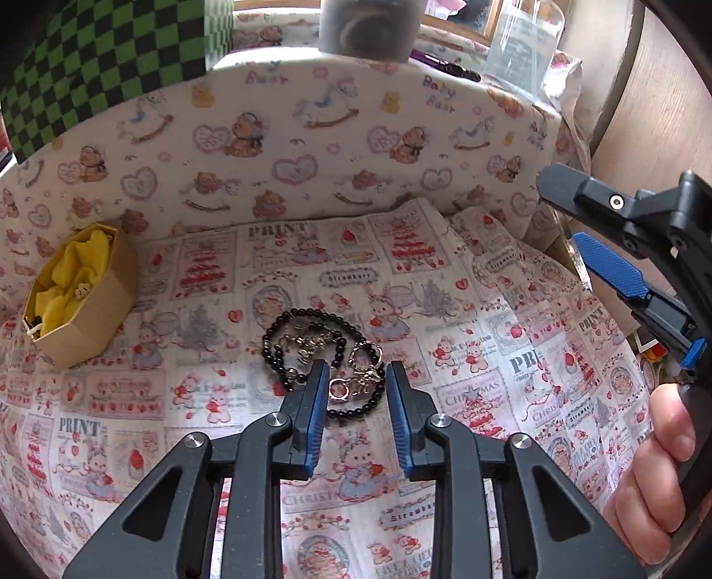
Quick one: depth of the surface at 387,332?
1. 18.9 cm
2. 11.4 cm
1. 18.9 cm
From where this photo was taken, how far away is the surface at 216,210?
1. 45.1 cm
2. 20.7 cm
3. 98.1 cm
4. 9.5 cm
2. 20.7 cm
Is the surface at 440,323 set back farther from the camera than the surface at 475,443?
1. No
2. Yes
2. Yes
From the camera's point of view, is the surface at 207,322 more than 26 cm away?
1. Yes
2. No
2. No
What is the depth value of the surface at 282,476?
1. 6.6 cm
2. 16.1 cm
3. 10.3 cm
1. 6.6 cm
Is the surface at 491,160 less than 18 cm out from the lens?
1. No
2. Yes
1. No
